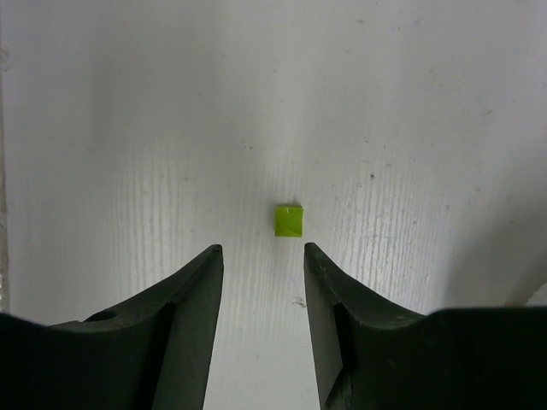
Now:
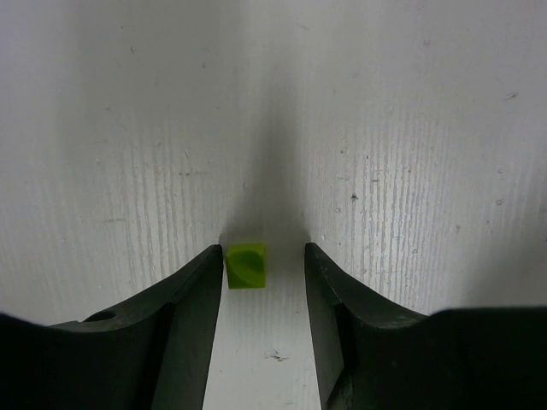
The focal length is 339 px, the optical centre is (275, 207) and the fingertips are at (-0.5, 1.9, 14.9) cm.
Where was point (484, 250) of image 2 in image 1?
[466, 226]
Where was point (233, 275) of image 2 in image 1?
[279, 225]
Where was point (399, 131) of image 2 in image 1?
[408, 129]
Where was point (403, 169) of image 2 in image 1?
[409, 158]
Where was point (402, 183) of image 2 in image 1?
[408, 168]
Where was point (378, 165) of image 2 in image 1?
[392, 153]
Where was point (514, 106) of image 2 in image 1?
[490, 119]
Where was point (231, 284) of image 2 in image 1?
[276, 232]
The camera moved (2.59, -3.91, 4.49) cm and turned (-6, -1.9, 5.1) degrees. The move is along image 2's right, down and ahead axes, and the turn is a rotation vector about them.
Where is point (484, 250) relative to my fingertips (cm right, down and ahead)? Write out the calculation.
Same point in image 1: (466, 226)
Lens distortion: small
Corrected for the turn = (466, 226) rotated by (6, 1.9, -5.1) degrees = (481, 173)
Shift in y = 173 - 250 = -77 px
Pixels from centre = 173 - 207 = -34 px
Depth = (focal length × move down - pixels from centre × move ahead) / shift = (339 × (-3.91) - (-34) × 4.49) / (-77) = (-1325.49 - (-152.66)) / (-77) = -1172.83 / (-77) = 15.2 cm
Right of the camera = (x - centre x) × depth / focal length = (484 - 275) × 15.2 / 339 = 9.4 cm
Down from the camera = (y - centre y) × depth / focal length = (250 - 207) × 15.2 / 339 = 1.9 cm
From the fingertips = (right, down, depth) - fingertips = (9.4, 1.9, 15.2) - (-0.5, 1.9, 14.9) = (9.9, 0.0, 0.3) cm
Between the fingers? no
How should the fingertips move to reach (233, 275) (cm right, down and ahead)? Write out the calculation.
Same point in image 1: (279, 225)
Lens distortion: small
Corrected for the turn = (279, 225) rotated by (6, 1.9, -5.1) degrees = (290, 189)
Shift in y = 189 - 275 = -86 px
Pixels from centre = 189 - 207 = -18 px
Depth = (focal length × move down - pixels from centre × move ahead) / shift = (339 × (-3.91) - (-18) × 4.49) / (-86) = (-1325.49 - (-80.82)) / (-86) = -1244.67 / (-86) = 14.5 cm
Right of the camera = (x - centre x) × depth / focal length = (233 - 275) × 14.5 / 339 = -1.8 cm
Down from the camera = (y - centre y) × depth / focal length = (275 - 207) × 14.5 / 339 = 2.9 cm
From the fingertips = (right, down, depth) - fingertips = (-1.8, 2.9, 14.5) - (-0.5, 1.9, 14.9) = (-1.3, 1.0, -0.4) cm
Between the fingers? yes
